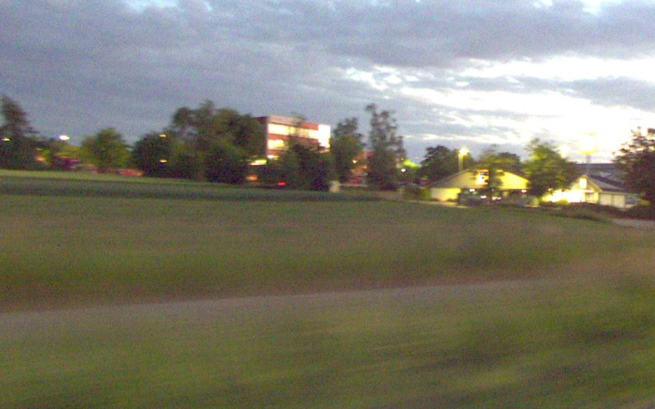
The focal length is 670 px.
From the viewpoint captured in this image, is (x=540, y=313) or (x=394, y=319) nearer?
(x=394, y=319)

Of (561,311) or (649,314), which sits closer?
(561,311)

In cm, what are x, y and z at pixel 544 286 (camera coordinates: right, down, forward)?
(301, 110, 897)

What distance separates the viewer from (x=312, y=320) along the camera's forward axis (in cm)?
683

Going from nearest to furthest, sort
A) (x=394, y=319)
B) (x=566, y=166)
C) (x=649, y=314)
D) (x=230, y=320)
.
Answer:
(x=230, y=320)
(x=394, y=319)
(x=649, y=314)
(x=566, y=166)

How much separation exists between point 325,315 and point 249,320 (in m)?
1.14

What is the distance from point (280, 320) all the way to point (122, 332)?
1.46 meters

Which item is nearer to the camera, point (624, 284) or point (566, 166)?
point (624, 284)

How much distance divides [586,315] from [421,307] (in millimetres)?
2286

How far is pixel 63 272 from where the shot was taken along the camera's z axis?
10457 millimetres

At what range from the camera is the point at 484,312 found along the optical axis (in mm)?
7693

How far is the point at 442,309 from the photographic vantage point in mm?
8156

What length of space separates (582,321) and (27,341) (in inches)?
247

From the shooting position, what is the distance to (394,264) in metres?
13.9

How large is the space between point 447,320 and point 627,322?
9.87 feet

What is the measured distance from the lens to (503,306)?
26.4 ft

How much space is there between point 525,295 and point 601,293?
4.51 ft

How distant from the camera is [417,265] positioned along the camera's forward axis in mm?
14223

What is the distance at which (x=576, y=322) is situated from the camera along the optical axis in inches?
321

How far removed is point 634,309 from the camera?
8794mm

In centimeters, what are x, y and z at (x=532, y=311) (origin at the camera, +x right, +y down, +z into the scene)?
(254, 127, 802)

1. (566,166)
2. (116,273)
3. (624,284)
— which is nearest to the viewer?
(624,284)

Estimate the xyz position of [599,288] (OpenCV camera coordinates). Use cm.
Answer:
(393, 116, 924)
